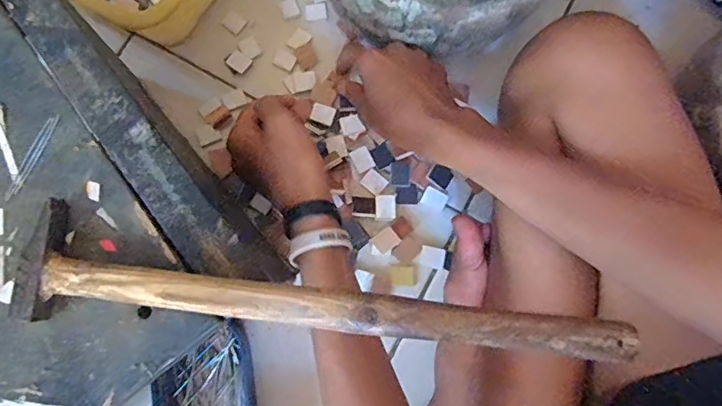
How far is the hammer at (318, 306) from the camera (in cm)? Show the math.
Opposite edges: (14, 282), (630, 325)
Actual span across the view ≈ 34.2 cm
Apparent span = √((630 − 14)² + (325 − 282)²) = 617 px
Focal length ≈ 500 px
Depth = focal length × actual span / apparent span = 500 × 34.2 / 617 = 27.7 cm
